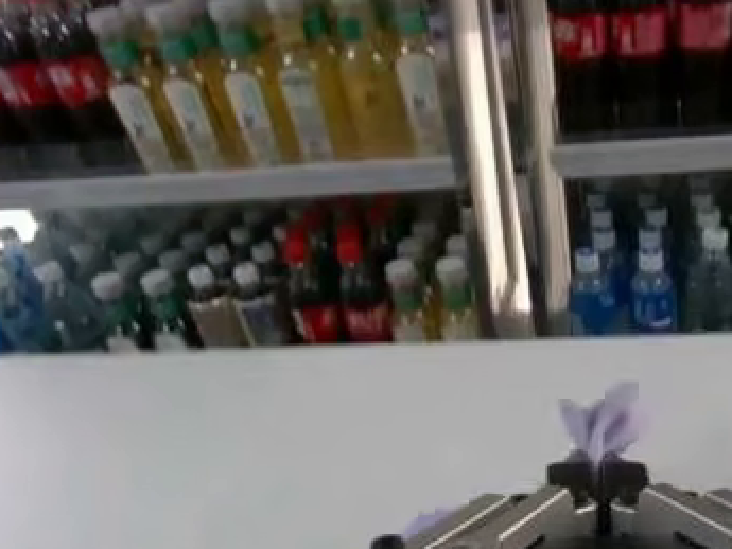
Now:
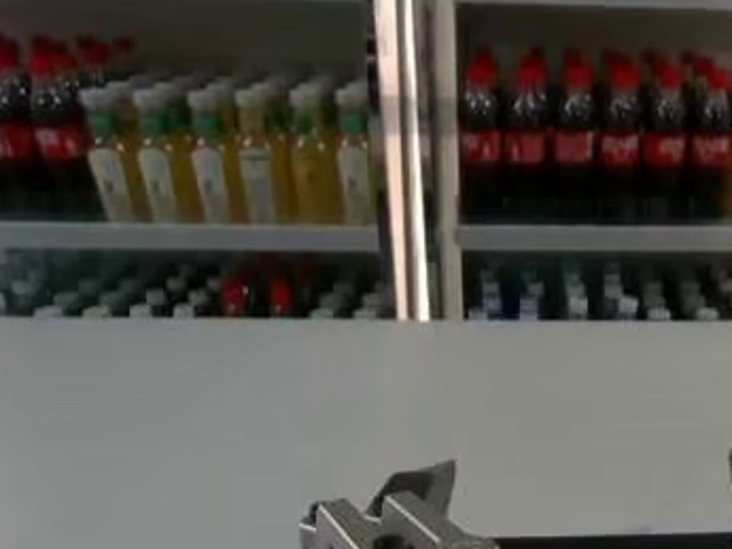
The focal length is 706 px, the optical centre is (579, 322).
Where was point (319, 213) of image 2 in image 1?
[383, 142]
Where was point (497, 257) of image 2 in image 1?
[607, 180]
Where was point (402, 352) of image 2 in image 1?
[471, 420]
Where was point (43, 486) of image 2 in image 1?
out of view
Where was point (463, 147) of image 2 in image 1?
[557, 41]
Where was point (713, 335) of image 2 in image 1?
out of view
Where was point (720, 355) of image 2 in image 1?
out of view
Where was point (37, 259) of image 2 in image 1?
[97, 217]
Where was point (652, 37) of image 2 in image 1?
out of view
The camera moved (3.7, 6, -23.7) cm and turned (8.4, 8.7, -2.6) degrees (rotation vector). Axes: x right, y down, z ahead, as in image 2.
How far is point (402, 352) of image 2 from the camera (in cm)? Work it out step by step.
Same point in image 1: (471, 420)
Lens distortion: small
Without the rotation = (471, 420) rotated by (-8.4, -8.7, 2.6) degrees = (345, 526)
Parallax in y = 526 - 352 = 174 px
Pixels from centre = 526 - 322 = 204 px
Depth = (focal length * move down - pixels from centre * move ahead) / parallax = (706 * 6 - 204 * (-23.7)) / 174 = (4236 - (-4834.8)) / 174 = 9070.8 / 174 = 52.1 cm
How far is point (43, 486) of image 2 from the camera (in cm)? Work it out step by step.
Same point in image 1: out of view, so can't triangulate
Depth: about 36.9 cm
